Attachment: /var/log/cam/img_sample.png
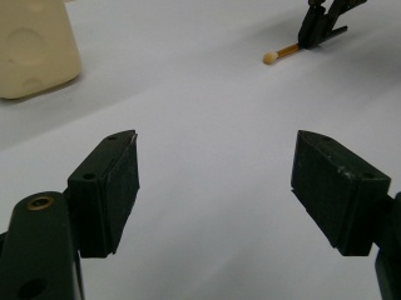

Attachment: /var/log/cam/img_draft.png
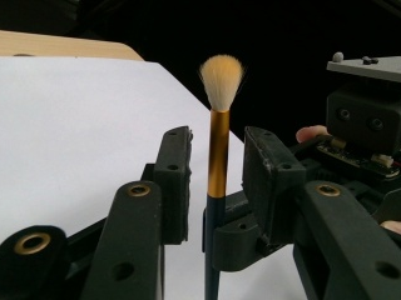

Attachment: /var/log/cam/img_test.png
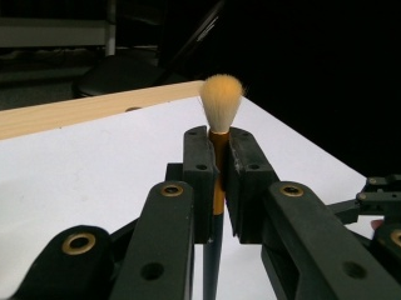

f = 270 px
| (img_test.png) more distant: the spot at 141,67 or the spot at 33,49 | The spot at 33,49 |
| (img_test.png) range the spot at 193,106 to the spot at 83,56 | 192.1 cm |
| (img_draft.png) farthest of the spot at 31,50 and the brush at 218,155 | The spot at 31,50 |
